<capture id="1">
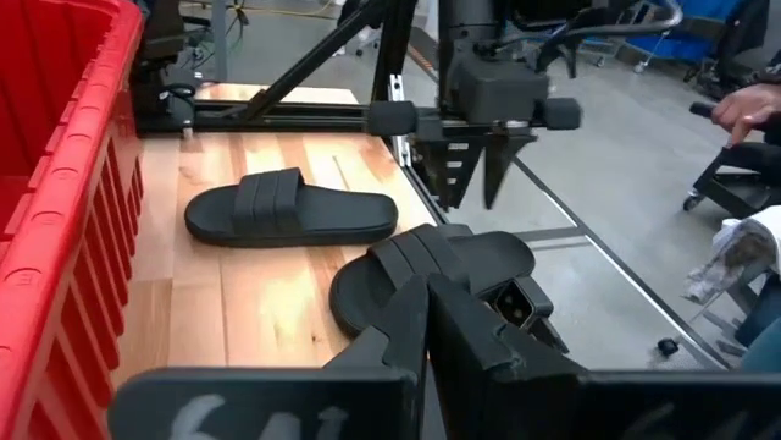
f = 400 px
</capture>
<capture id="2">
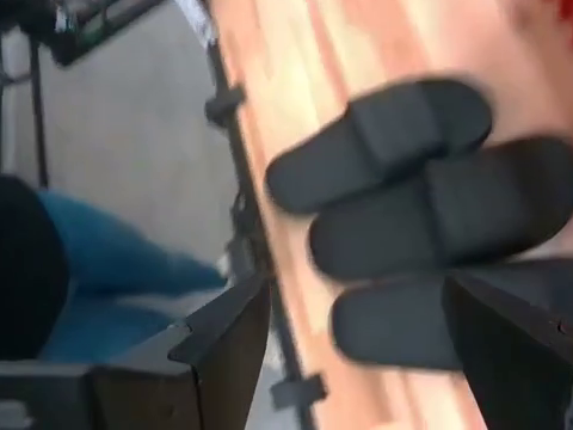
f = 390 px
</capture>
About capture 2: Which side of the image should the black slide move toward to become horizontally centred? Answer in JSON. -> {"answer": "left"}
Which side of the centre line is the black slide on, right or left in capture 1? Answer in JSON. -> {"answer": "left"}
